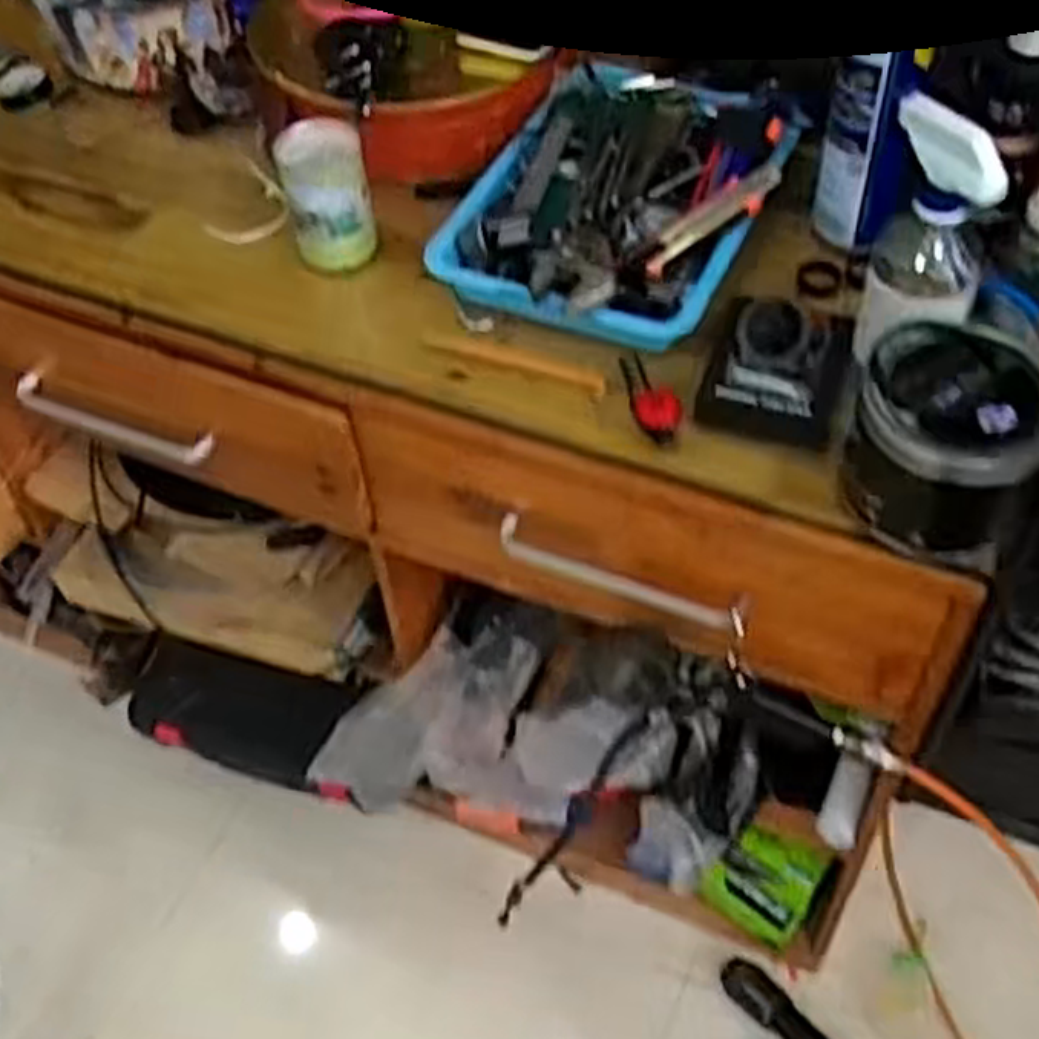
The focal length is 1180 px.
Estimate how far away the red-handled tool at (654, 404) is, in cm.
85.8
